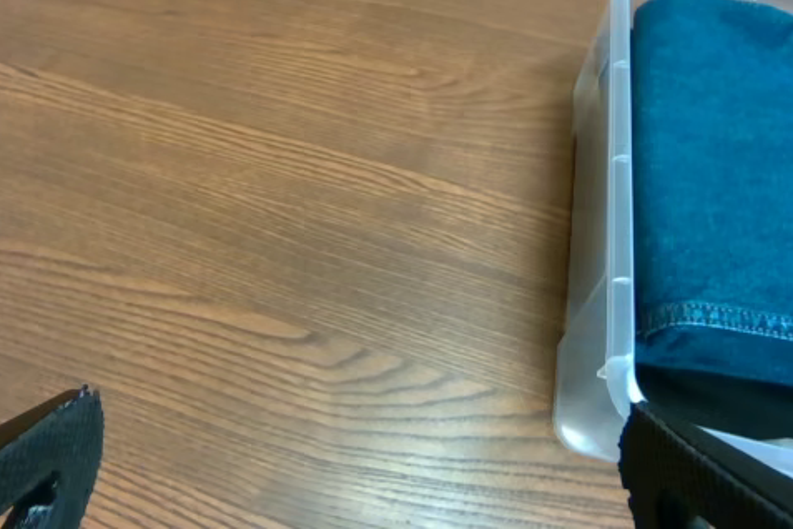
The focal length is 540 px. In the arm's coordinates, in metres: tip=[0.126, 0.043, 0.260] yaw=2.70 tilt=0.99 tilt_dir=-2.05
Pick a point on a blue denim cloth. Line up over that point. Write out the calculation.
Blue denim cloth: pixel (762, 80)
Spot straight below the gripper: (330, 513)
Error right in the picture ≈ 0.279 m
Error up in the picture ≈ 0.252 m
Picture right, in the arm's axes = (cos(yaw), sin(yaw)) = (cos(2.70), sin(2.70)) = (-0.904, 0.427)
Picture up, in the arm's axes = (-sin(yaw), cos(yaw)) = (-0.427, -0.904)
Move = error right × picture right + error up × picture up = 0.279 × (-0.904, 0.427) + 0.252 × (-0.427, -0.904) = (-0.360, -0.109) m
Target = tip + move = (0.126, 0.043) + (-0.360, -0.109) = (-0.234, -0.066) m
Distance to move = √((-0.360)² + (-0.109)²) = 0.376 m
Already lined up (within 0.02 m)? 0.376 ≥ 0.02, so no
